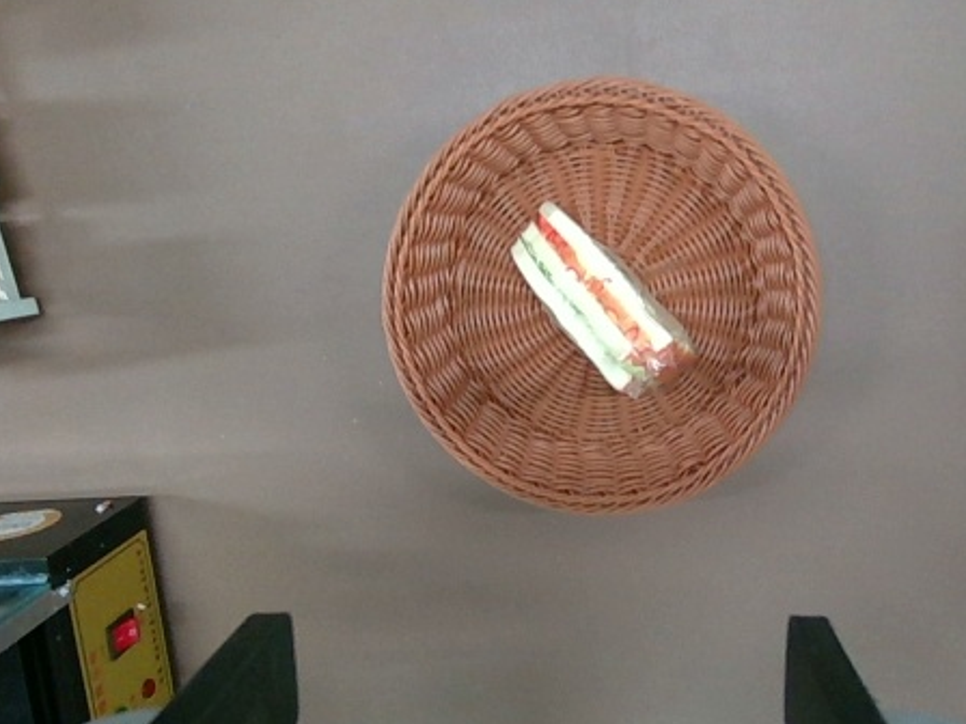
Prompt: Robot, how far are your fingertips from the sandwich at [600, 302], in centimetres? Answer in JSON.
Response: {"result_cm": 36.1}

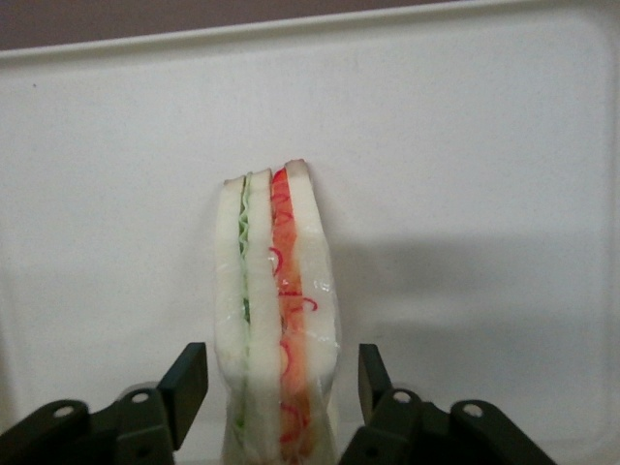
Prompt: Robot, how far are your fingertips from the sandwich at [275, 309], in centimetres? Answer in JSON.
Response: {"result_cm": 2.8}

